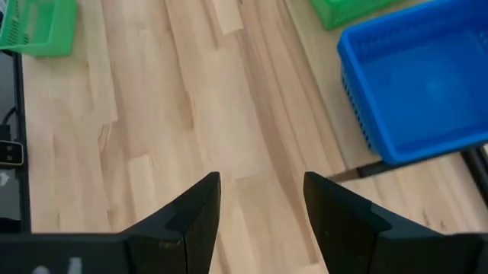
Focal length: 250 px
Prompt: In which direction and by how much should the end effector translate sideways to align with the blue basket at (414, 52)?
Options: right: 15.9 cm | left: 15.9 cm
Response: right: 15.9 cm

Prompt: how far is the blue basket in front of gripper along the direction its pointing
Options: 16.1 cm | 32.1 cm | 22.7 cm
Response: 16.1 cm

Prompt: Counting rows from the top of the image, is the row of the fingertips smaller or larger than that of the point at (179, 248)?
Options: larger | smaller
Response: smaller

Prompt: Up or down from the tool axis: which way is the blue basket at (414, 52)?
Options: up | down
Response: up

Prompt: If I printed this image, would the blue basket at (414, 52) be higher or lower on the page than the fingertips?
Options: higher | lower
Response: higher

